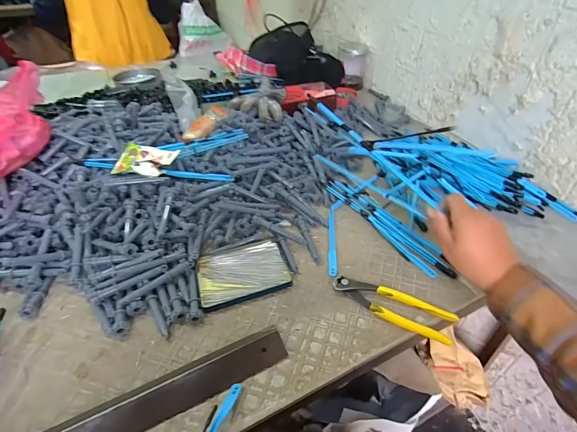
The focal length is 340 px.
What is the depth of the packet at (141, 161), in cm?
59.3
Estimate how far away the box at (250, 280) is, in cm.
50.6
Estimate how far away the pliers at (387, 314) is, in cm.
46.0
